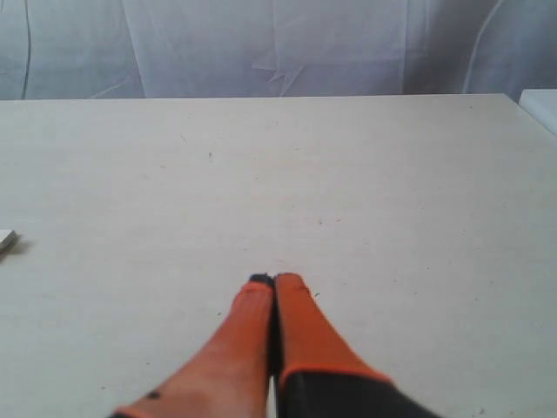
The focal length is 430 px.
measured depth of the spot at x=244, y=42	73.6 centimeters
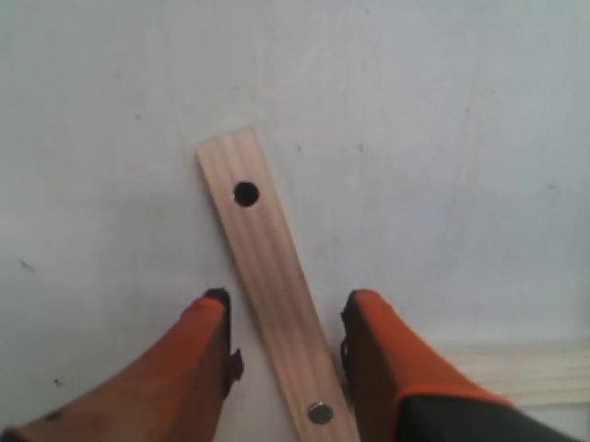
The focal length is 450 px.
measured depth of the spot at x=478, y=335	14.6 centimeters
